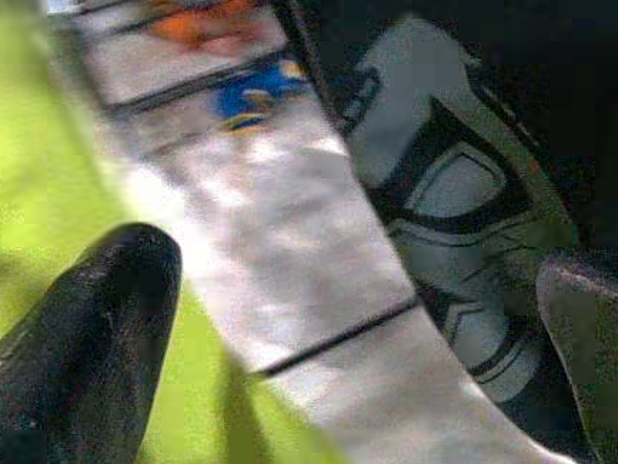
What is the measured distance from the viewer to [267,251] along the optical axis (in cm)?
93.7

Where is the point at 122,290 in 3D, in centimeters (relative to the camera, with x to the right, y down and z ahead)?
(-2.4, 0.8, 7.6)

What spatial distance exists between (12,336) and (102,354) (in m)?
0.010

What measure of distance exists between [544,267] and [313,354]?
30.47 inches

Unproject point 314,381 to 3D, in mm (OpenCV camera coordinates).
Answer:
(9, 214, 829)

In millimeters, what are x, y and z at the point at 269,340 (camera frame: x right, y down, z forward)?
(-58, 160, 857)

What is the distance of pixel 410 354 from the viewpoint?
2.727ft

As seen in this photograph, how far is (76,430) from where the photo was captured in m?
0.063

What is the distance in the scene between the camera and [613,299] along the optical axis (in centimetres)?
7.5

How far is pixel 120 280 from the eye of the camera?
0.254 feet

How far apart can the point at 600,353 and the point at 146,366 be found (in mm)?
65

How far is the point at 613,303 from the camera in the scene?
0.246ft

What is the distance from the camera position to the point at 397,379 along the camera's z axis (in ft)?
2.679

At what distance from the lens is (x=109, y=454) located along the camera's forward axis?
0.072m

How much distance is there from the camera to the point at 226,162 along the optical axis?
108.0 centimetres

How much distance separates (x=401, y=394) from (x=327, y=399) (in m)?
0.104
